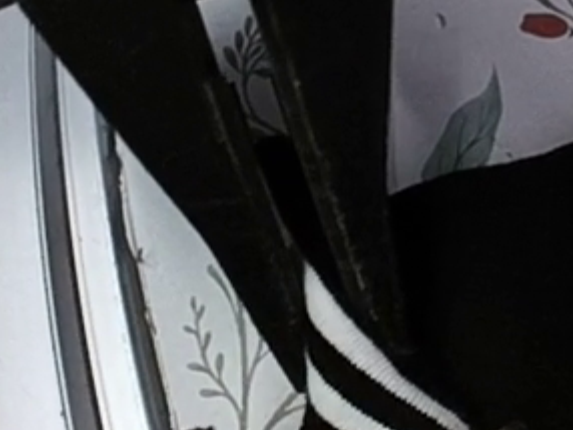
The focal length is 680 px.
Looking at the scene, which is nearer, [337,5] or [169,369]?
[337,5]

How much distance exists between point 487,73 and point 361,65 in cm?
6.2

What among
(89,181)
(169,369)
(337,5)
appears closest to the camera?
(337,5)

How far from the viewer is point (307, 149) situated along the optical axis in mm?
91

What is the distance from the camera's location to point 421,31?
0.147 meters

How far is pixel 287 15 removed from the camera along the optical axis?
0.082 metres

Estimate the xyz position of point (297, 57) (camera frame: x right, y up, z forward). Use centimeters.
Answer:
(0.1, 2.0, 8.5)

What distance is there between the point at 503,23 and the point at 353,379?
0.088 m

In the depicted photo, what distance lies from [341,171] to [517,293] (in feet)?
0.133

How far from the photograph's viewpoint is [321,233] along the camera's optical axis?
0.102m

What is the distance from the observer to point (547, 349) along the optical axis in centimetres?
10.4

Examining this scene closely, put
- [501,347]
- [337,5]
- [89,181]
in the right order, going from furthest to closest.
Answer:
[89,181] > [501,347] > [337,5]

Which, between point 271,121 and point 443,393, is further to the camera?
point 271,121

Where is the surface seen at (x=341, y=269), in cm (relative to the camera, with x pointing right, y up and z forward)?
(0.8, -0.8, 10.0)

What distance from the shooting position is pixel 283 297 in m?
0.099

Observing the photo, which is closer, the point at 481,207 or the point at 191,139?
the point at 191,139

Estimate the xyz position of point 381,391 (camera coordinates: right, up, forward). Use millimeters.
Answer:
(13, -26, 97)

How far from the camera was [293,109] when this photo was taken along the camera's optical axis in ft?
0.292

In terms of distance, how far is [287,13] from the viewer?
0.082 metres

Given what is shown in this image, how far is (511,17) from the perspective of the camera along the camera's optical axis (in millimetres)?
142

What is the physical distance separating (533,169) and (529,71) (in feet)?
0.089
